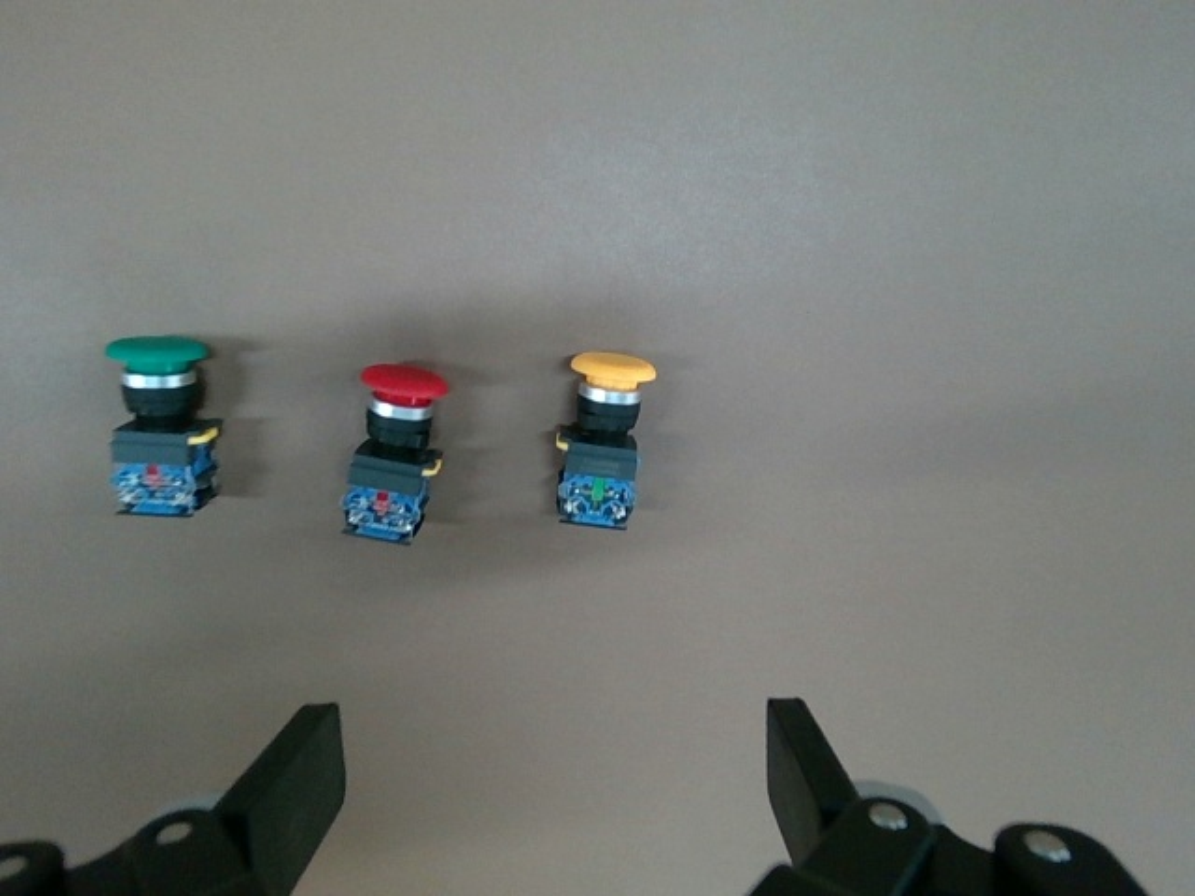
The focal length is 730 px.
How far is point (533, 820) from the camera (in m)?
0.409
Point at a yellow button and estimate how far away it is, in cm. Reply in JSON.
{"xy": [611, 372], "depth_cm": 32.4}
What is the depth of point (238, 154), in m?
0.319
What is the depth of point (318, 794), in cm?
13.7
